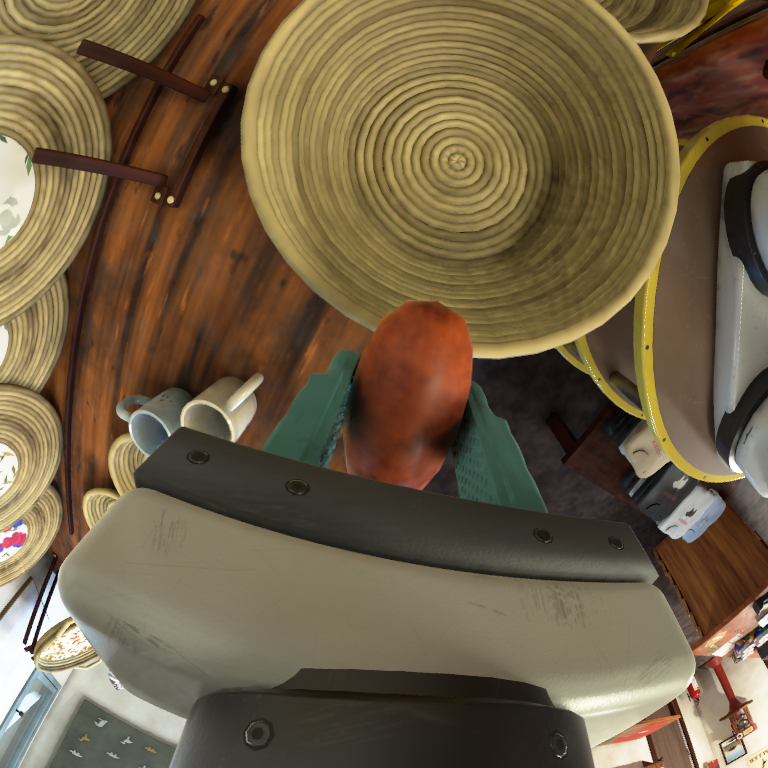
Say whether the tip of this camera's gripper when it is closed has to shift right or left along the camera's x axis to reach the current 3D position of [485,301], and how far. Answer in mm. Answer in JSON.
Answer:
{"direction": "right", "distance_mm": 65}

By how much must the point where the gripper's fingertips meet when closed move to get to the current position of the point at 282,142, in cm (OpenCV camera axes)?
(-7.7, -16.1, 2.1)

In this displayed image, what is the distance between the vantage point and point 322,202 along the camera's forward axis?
0.256 meters

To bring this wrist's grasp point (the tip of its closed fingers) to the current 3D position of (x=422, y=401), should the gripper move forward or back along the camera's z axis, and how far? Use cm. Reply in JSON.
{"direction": "back", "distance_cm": 5.4}

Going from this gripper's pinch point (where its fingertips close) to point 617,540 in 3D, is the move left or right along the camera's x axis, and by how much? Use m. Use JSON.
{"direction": "right", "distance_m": 0.043}

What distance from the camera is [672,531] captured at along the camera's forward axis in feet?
3.589

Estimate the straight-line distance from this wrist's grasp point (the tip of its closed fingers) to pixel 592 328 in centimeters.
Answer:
12.7

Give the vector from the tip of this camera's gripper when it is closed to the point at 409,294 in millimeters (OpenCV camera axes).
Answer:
(8, -66, 79)

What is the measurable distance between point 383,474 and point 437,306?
0.068 metres

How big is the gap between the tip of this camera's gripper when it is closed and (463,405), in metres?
0.047

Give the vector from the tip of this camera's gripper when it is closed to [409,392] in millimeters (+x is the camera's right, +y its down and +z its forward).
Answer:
(-2, 1, -55)

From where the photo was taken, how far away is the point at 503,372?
1331mm

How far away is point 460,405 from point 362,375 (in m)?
0.039

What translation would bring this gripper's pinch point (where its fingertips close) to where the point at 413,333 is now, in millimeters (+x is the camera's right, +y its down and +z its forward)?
(0, -20, -54)

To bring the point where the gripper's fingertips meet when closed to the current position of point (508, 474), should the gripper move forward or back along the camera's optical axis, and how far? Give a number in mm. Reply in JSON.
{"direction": "back", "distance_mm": 78}

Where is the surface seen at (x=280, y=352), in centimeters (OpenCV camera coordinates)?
(-10.7, -3.3, 37.8)

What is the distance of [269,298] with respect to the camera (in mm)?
357

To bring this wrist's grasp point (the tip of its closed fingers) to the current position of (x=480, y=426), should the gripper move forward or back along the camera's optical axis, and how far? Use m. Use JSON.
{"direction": "back", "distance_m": 0.049}

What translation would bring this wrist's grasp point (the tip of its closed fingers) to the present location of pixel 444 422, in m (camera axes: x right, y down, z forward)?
(0.012, 0.012, -0.048)

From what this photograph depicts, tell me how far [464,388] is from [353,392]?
0.044 metres
